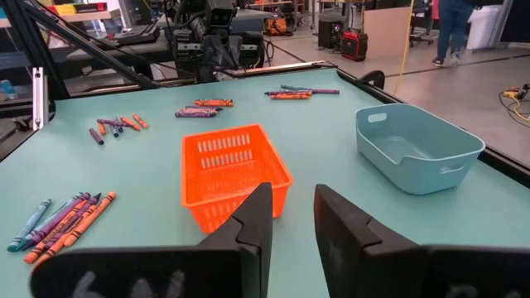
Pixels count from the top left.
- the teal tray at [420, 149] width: 16 cm
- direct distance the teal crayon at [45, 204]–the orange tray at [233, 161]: 25 cm
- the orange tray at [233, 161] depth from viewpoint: 40 cm
